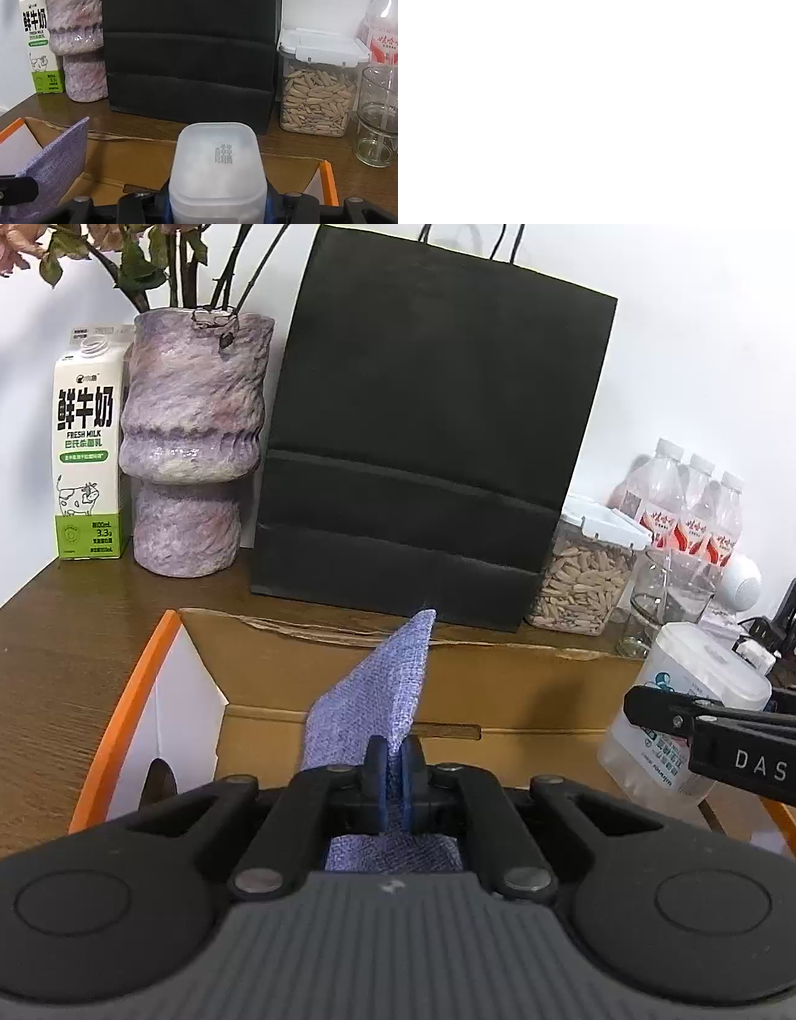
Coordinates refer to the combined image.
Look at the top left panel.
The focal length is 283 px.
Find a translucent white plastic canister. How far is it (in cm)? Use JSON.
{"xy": [219, 167], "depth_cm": 11.1}
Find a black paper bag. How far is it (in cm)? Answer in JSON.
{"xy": [192, 7], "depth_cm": 34.0}
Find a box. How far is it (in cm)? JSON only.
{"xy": [298, 171], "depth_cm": 23.1}
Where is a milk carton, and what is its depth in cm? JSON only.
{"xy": [40, 41], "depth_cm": 45.4}
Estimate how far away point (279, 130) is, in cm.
39.4
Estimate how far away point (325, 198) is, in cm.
18.9
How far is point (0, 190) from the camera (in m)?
0.147
